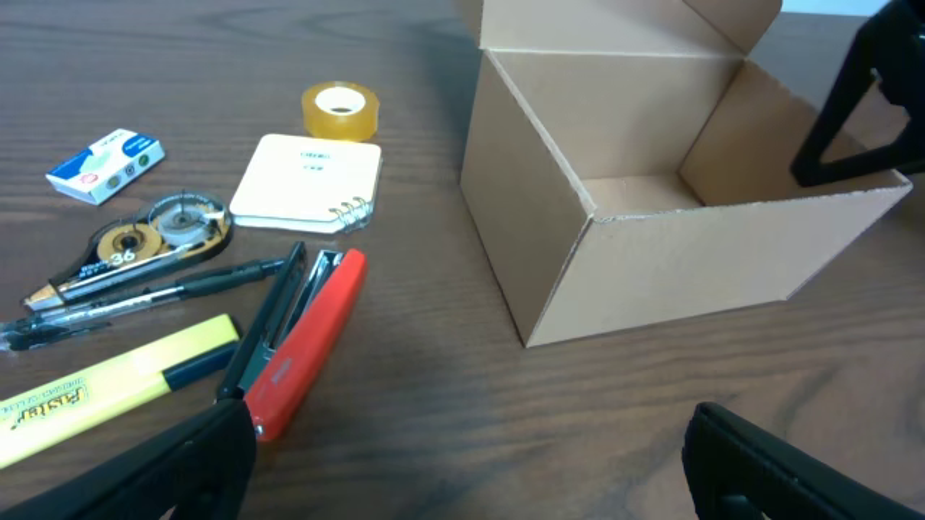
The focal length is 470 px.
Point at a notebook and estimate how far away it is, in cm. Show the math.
Location: (307, 188)
Endpoints: (243, 178), (375, 190)
Span in the image = sqrt((375 - 243)**2 + (190 - 178)**2) = 133 px
Actual span ~ 8.0 cm
Depth = focal length * actual span / span in the image = 470 * 8.0 / 133 = 28.3 cm
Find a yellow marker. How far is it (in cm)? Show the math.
Location: (52, 412)
Endpoints: (101, 362), (124, 411)
Span in the image = sqrt((124 - 101)**2 + (411 - 362)**2) = 54 px
Actual span ~ 2.3 cm
Depth = focal length * actual span / span in the image = 470 * 2.3 / 54 = 20.0 cm
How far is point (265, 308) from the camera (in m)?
0.228
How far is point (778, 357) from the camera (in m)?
0.279
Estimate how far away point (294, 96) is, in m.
0.371
